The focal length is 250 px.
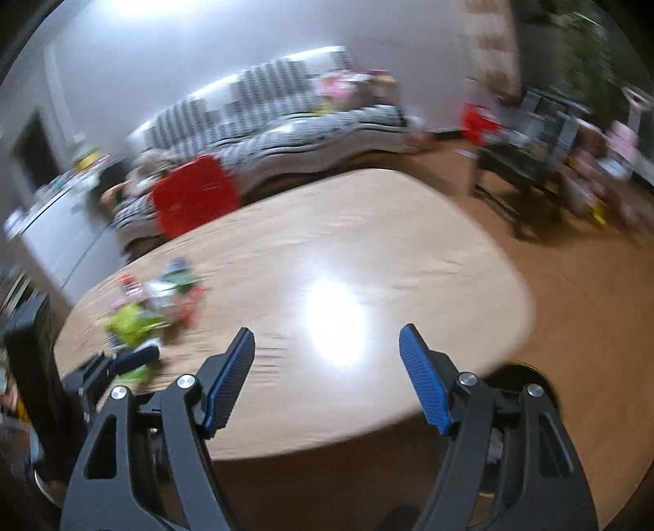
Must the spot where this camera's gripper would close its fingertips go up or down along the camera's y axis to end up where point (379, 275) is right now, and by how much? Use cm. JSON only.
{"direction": "up", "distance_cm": 2.7}

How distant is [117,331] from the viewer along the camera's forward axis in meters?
0.276

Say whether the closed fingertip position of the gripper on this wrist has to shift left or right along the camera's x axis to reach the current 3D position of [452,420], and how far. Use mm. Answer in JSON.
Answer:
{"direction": "right", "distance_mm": 37}

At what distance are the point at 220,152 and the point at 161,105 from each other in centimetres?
83.0

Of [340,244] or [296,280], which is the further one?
[340,244]

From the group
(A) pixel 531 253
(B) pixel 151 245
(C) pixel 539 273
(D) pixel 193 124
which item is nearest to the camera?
(C) pixel 539 273

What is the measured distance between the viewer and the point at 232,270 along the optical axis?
1.359 feet

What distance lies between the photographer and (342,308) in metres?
0.300

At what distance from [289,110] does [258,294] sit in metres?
1.375

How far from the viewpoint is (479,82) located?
142.6 cm

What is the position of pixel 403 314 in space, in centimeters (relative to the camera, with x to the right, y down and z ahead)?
(8.5, 5.3, 27.2)

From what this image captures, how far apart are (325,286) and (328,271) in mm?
30

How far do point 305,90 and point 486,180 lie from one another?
1226mm

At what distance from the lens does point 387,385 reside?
0.218 m

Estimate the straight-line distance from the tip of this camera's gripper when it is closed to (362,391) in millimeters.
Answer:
127

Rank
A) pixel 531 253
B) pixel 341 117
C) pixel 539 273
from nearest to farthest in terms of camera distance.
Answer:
pixel 539 273, pixel 531 253, pixel 341 117

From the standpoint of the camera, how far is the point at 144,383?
27.2cm

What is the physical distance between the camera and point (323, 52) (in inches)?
45.10

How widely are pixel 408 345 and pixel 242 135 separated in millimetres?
1584

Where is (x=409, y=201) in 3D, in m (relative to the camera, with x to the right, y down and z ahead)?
(0.151, -0.123, 0.435)

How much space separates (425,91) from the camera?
1501 millimetres

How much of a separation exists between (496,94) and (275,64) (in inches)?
76.54

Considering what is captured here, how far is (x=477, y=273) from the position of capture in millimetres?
281

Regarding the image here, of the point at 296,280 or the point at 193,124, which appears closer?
the point at 296,280

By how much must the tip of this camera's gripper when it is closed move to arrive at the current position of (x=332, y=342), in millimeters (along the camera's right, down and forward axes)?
(4, 46, 140)

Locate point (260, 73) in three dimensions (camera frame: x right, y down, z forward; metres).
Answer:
(-0.420, -1.214, 1.178)

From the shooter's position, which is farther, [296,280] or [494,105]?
[494,105]
